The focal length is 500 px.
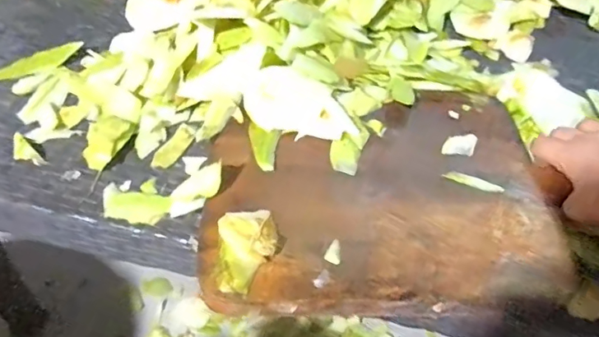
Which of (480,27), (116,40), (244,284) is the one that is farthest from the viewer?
(480,27)

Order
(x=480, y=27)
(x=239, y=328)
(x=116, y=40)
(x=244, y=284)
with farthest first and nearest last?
1. (x=239, y=328)
2. (x=480, y=27)
3. (x=116, y=40)
4. (x=244, y=284)

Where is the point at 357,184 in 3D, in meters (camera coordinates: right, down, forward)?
(0.049, 0.014, 0.420)

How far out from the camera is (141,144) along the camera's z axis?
1.521 ft

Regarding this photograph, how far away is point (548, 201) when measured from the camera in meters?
0.418

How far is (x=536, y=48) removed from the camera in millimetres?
615

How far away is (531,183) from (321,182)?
0.182 meters

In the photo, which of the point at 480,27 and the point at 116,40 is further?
the point at 480,27

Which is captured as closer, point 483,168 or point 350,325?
point 483,168

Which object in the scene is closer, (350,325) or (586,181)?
(586,181)

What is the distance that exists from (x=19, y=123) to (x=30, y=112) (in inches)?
0.67

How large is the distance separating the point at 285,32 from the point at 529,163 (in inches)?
10.33

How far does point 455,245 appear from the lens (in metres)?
0.381

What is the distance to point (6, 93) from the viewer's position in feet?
1.622

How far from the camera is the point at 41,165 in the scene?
0.439 metres

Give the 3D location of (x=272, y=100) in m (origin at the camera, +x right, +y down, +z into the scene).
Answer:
(-0.025, -0.063, 0.463)

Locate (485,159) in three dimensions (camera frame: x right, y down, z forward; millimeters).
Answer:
(166, -8, 443)

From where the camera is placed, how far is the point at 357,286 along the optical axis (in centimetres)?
35.5

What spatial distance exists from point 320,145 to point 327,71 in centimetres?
8.8

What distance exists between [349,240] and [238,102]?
17.2 centimetres

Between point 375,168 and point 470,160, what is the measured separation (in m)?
0.087

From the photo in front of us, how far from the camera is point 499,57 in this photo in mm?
589

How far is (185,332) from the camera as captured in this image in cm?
106.7
